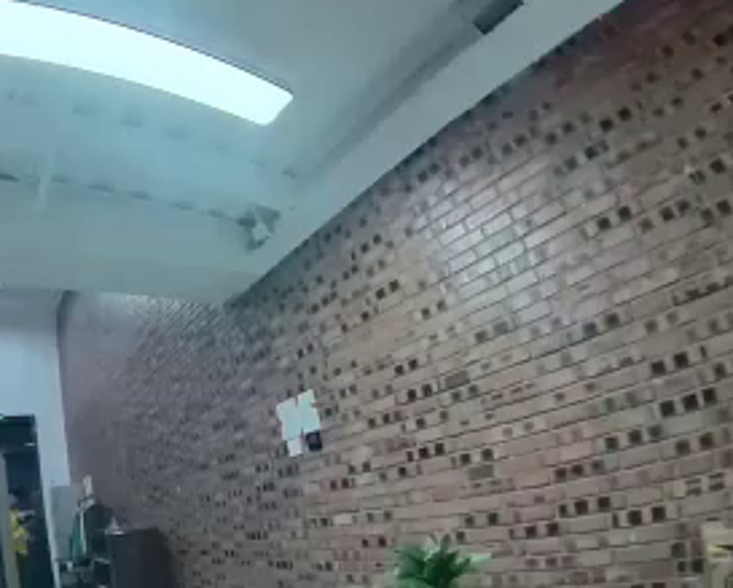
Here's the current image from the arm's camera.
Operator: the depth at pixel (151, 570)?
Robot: 2.62m
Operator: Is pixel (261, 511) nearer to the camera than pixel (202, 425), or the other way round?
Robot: pixel (261, 511)
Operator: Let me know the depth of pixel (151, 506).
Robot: 3.13m
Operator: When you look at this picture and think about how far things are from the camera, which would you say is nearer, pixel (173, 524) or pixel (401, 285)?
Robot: pixel (401, 285)
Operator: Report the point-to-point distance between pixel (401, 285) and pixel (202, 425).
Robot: 1.88m
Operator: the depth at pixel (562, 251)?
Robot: 1.64m
